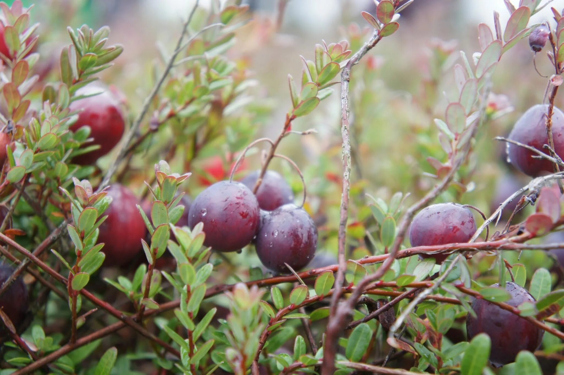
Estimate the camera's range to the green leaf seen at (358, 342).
Looks like 11.9 centimeters.

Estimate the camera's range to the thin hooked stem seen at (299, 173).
Looks like 15.2 centimeters.

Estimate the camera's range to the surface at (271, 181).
Looks like 15.5 centimeters.

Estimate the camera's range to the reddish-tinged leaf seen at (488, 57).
Looks like 12.9 centimeters.

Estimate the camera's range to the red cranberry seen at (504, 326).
Looks like 11.8 centimeters.

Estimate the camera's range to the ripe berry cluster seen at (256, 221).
Looks like 13.6 centimeters.

